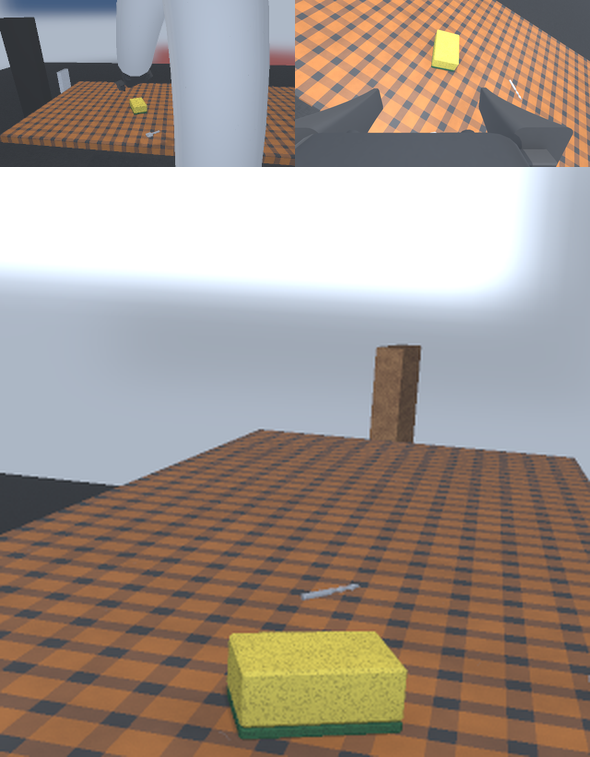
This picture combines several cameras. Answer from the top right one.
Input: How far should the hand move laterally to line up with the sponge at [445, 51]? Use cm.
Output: Best guess: 1.2 cm right.
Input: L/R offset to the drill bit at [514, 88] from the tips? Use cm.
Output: It comes to 19.4 cm right.
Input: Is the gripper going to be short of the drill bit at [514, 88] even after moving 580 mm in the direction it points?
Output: No.
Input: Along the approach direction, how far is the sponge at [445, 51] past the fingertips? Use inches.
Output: Around 8.6 in forward.
